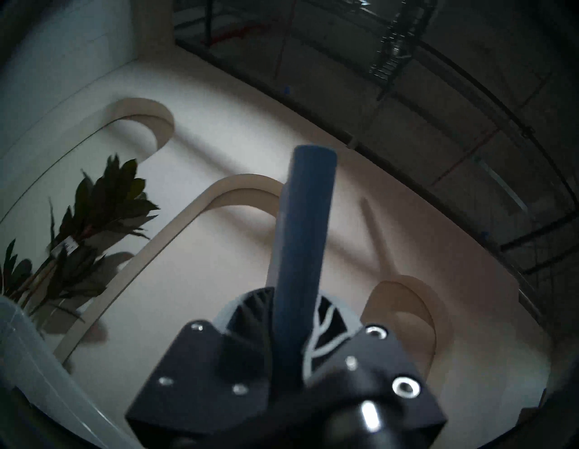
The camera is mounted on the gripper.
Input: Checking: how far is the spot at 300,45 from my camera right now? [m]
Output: 2.778 meters
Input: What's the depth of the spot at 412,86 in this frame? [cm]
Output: 237.4 centimeters
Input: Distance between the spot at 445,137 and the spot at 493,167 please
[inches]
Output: 36.9 inches
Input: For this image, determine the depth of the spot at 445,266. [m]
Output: 1.640 meters
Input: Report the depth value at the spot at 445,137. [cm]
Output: 270.3 centimeters
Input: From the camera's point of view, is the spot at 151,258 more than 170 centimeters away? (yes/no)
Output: no
